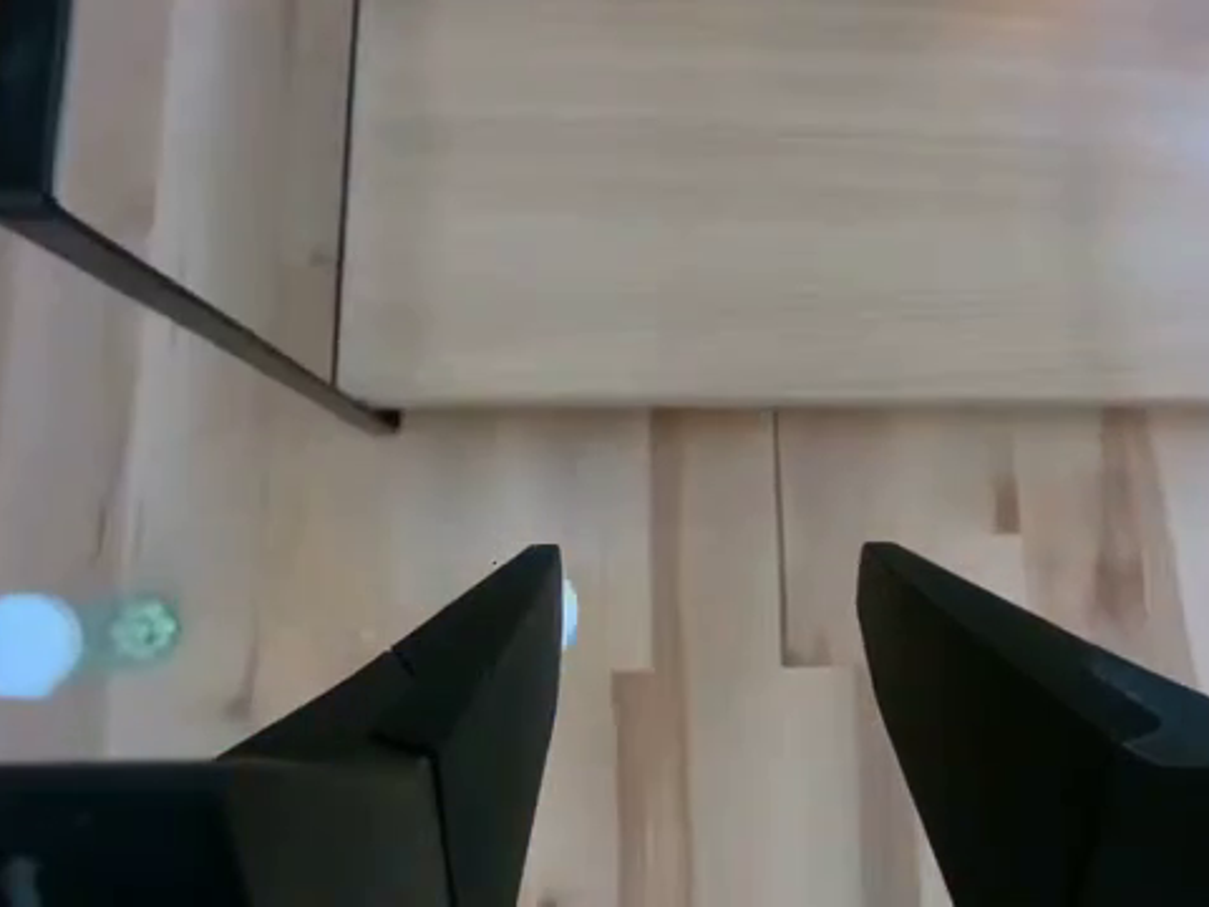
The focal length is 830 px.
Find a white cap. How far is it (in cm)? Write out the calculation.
Position in the image: (21, 643)
Opposite edges: (21, 593), (21, 699)
Apparent span = 699 - 593 = 106 px
True span ≈ 2.7 cm
Depth = focal length × true span / apparent span = 830 × 2.7 / 106 = 21.1 cm
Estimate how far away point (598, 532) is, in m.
0.283
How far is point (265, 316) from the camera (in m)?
0.289
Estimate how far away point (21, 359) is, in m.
0.282
